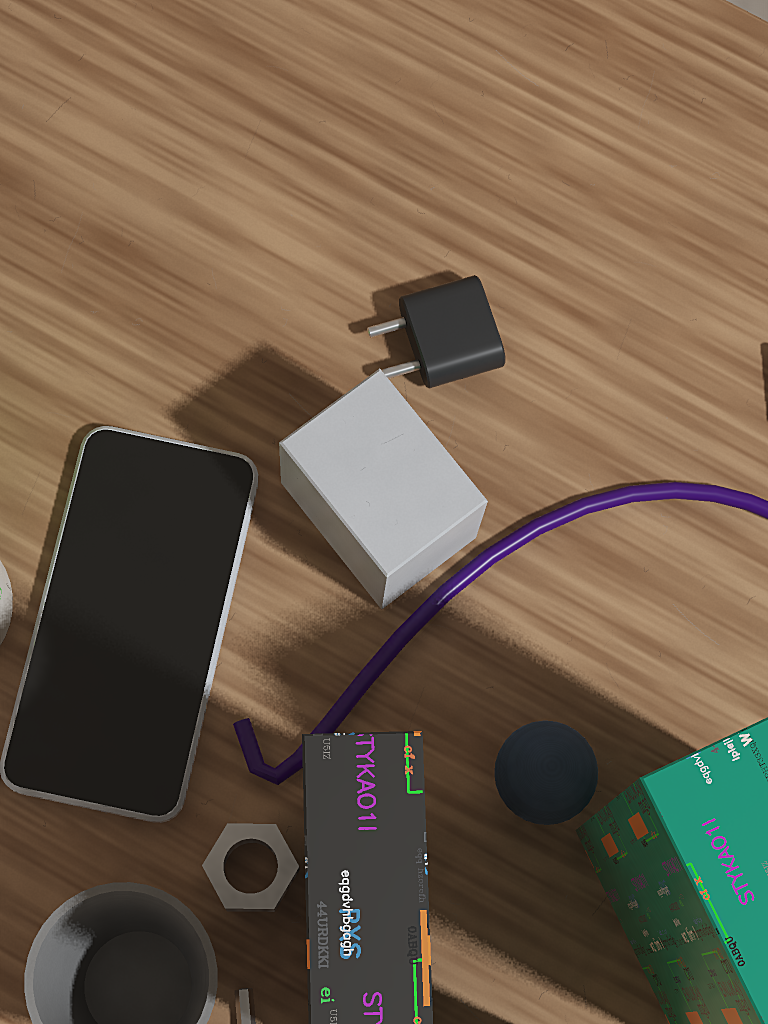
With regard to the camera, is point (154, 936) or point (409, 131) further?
point (409, 131)

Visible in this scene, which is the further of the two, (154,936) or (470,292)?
(470,292)

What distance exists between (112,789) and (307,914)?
0.194 m

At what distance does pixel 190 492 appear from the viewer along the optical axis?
851 millimetres

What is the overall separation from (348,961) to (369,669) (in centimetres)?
20.8

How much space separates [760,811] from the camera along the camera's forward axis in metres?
0.667

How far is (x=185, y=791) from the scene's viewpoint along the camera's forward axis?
824mm

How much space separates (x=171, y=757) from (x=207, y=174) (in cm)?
24.8

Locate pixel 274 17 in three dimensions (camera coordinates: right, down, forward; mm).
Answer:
(-47, -213, 913)

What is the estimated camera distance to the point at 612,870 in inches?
31.06

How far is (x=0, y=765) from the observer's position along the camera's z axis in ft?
2.702

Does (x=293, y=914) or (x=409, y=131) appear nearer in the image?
(x=293, y=914)

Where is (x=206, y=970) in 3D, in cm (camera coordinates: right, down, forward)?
(-6.2, 16.1, 74.6)

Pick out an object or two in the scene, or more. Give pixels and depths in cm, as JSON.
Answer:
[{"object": "ball", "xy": [546, 772], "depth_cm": 79.7}, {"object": "nut", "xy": [237, 839], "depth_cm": 80.9}]

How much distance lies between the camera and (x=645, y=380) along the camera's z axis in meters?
0.878

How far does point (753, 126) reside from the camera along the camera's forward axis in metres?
0.908

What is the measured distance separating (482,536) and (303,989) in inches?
7.59

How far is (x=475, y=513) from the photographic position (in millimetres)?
805
